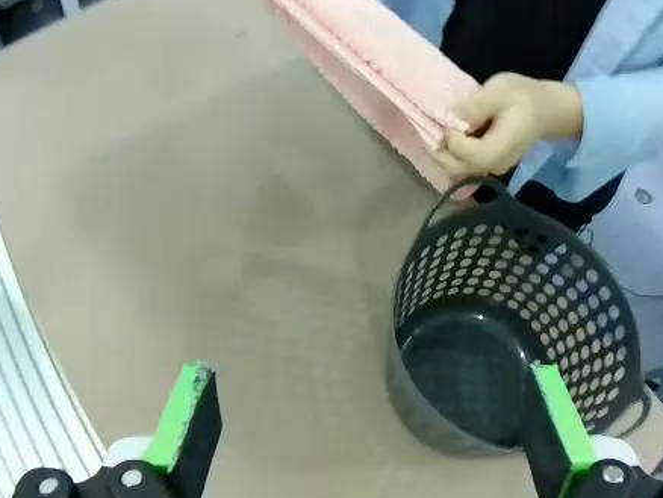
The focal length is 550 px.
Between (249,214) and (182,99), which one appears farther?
(182,99)

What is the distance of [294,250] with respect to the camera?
70.2 cm

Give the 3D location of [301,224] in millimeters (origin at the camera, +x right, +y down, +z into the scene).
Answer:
(-39, -32, 722)

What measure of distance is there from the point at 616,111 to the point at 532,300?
243 millimetres

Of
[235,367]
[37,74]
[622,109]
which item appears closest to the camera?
[622,109]

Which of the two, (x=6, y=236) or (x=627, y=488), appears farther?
(x=6, y=236)

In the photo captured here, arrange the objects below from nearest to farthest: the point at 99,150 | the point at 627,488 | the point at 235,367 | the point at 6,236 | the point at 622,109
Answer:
the point at 627,488, the point at 622,109, the point at 235,367, the point at 6,236, the point at 99,150

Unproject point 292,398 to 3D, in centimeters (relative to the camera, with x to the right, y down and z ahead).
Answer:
(-4.5, 17.2, 61.1)

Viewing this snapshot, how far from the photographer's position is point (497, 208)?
50.5 cm

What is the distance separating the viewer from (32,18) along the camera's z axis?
2131mm

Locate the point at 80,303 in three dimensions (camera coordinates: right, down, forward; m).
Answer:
(-0.322, 0.072, 0.649)

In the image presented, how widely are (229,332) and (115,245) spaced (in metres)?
0.199

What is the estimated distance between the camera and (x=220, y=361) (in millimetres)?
628

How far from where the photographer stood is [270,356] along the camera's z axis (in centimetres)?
63.4

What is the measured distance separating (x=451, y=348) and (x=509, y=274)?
0.123 meters

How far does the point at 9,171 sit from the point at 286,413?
1.816ft

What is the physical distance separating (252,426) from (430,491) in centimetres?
21.4

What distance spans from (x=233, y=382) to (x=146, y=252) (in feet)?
0.691

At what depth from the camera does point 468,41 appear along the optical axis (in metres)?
0.643

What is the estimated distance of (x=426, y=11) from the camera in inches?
27.39

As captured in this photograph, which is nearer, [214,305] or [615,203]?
[214,305]

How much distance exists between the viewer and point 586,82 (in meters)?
0.452

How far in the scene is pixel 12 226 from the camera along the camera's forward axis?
693 millimetres
